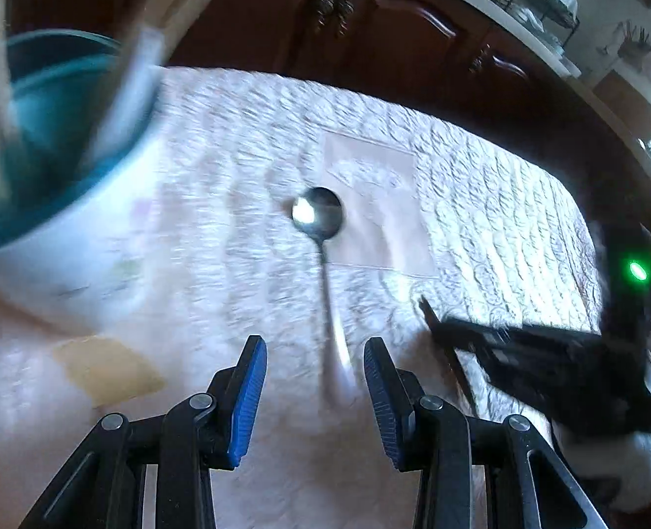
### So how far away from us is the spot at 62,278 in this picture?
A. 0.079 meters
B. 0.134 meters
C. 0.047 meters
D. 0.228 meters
A

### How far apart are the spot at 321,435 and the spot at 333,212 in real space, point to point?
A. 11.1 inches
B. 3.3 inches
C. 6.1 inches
C

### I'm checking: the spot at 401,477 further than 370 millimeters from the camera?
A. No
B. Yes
A

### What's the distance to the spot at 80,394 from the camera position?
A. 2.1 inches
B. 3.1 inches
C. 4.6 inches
C

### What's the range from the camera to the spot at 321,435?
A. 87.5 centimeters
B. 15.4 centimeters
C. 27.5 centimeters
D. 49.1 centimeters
B

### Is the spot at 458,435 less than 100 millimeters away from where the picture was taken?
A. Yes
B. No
A

